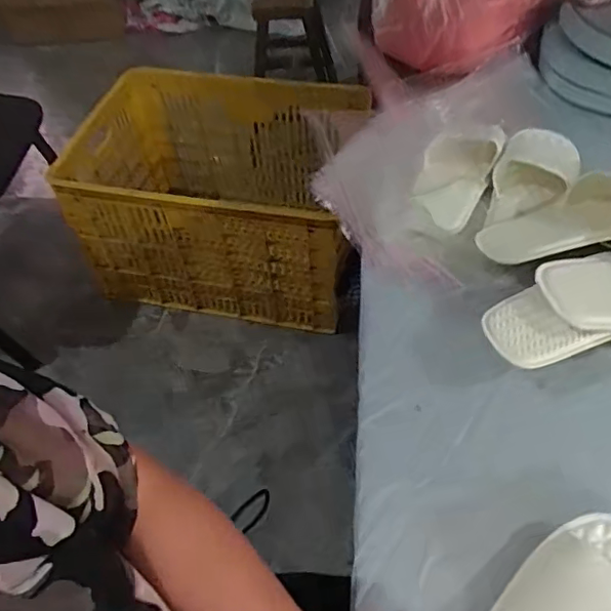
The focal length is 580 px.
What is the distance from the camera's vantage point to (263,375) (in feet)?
4.449

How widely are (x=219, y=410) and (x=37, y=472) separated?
1020 mm

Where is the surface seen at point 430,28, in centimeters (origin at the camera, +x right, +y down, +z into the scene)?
(18.6, -41.4, 86.2)

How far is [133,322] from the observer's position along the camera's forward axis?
4.793 feet

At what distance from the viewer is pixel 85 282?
1.577m

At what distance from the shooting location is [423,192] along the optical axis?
0.669 meters

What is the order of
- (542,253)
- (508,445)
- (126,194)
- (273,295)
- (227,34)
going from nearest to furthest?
(508,445) < (542,253) < (126,194) < (273,295) < (227,34)

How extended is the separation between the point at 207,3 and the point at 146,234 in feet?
4.473

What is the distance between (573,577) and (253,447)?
2.853 ft

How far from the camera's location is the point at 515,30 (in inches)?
34.60

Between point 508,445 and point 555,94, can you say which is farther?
point 555,94

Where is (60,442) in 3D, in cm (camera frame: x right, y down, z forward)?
(-13.8, 7.7, 32.5)

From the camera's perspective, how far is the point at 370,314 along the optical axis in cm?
67.2

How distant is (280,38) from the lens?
2.061m

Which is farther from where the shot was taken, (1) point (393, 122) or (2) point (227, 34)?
(2) point (227, 34)

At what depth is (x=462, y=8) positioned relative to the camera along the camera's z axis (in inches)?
32.27

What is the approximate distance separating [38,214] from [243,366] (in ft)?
2.854

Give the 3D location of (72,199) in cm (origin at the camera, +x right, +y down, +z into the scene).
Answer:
(-51.4, -23.4, 127.2)

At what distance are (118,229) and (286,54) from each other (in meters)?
1.089

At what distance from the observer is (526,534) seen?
0.478m

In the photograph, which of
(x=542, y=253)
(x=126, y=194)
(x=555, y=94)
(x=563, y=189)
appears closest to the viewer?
(x=542, y=253)

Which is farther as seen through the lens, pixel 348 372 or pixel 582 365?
pixel 348 372

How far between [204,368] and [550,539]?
103.9 centimetres
